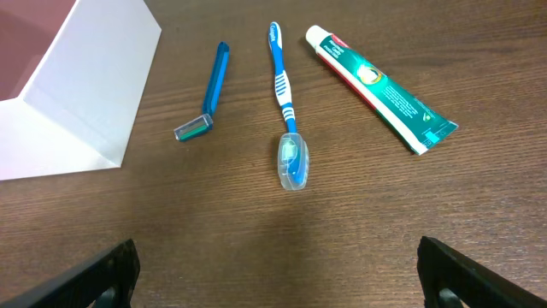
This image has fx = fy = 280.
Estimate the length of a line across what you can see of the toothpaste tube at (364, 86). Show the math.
True span ~ 12.5 cm
Edges: (315, 50), (439, 141)
Span in the image = sqrt((439 - 315)**2 + (141 - 50)**2) = 154 px
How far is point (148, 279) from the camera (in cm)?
18.8
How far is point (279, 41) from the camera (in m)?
0.27
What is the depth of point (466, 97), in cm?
20.6
